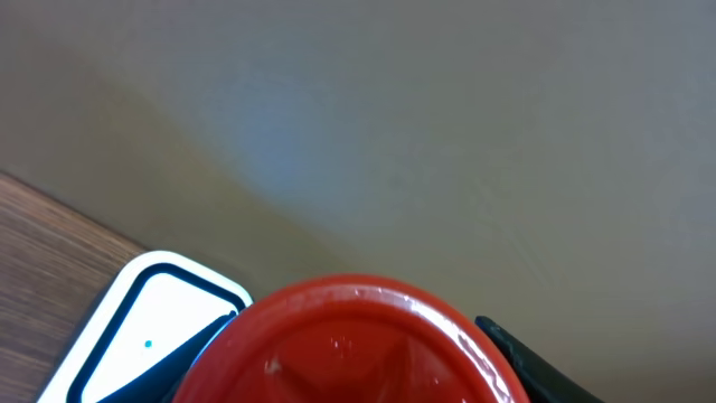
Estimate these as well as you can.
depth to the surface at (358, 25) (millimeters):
174
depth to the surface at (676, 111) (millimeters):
195
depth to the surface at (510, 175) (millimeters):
230
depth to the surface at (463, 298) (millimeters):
324
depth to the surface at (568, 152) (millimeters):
217
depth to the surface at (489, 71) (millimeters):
186
